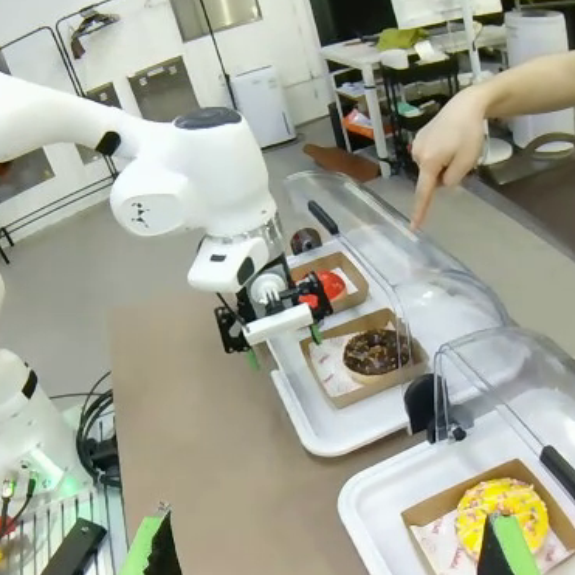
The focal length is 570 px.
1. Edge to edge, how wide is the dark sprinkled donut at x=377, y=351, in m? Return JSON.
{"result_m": 0.088}
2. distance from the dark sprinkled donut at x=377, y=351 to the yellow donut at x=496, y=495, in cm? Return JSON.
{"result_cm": 28.5}
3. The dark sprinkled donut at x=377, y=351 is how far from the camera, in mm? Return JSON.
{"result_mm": 763}
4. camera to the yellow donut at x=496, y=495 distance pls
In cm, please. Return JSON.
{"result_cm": 54.0}
